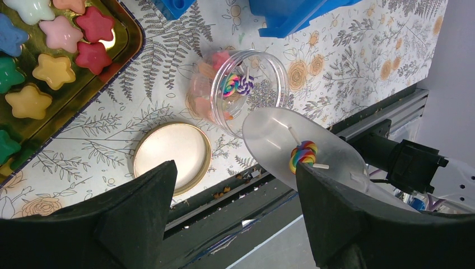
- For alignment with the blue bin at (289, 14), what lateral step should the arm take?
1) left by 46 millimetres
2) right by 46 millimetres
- 2)
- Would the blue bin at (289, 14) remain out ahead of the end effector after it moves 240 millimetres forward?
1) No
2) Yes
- 1)
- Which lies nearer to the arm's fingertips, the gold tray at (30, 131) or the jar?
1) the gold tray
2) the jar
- 2)
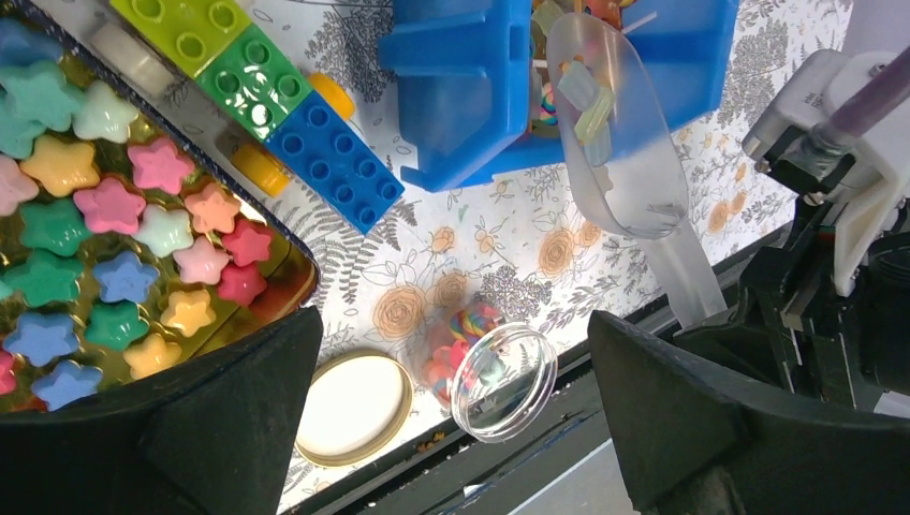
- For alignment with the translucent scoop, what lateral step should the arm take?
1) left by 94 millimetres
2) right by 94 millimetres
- 2)
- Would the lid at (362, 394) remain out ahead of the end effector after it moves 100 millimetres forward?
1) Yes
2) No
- 2)
